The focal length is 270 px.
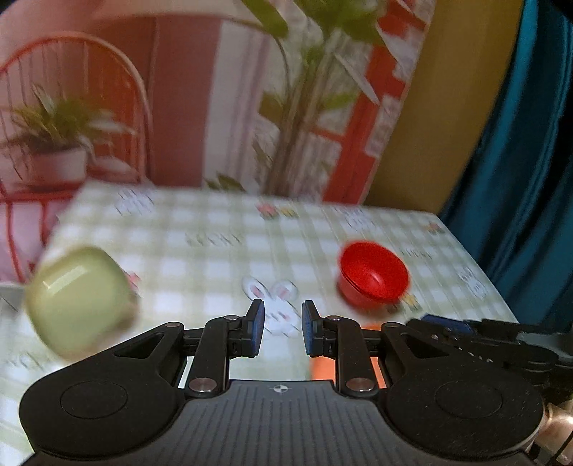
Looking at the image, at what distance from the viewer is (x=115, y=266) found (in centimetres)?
28.0

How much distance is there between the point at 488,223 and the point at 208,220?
0.701 m

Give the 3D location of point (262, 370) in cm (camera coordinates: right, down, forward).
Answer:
(-2.1, 14.3, 26.5)

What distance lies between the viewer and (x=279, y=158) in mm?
529

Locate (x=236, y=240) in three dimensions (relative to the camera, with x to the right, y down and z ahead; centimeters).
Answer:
(-7.1, 0.4, 41.8)

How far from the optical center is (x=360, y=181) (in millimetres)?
590

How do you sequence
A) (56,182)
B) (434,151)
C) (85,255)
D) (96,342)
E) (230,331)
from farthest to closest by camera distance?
(434,151)
(56,182)
(85,255)
(96,342)
(230,331)

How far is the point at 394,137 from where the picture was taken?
52.3 cm

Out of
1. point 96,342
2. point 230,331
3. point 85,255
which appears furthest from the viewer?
point 85,255

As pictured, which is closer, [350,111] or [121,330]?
[121,330]

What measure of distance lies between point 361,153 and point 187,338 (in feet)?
1.782

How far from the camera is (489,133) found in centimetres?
52.7

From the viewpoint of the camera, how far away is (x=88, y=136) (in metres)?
0.378

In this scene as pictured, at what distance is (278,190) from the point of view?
1.924 ft

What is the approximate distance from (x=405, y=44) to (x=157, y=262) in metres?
0.572

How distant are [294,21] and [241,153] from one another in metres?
0.275

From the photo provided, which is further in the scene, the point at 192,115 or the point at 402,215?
the point at 402,215

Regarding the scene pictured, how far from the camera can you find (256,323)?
0.105 meters

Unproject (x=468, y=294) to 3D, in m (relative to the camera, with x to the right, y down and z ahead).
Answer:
(0.391, 0.118, 0.452)

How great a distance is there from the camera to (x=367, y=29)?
1.130 ft

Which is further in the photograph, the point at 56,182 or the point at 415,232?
the point at 415,232

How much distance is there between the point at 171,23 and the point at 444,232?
75.9cm

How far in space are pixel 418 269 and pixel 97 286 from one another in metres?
0.538
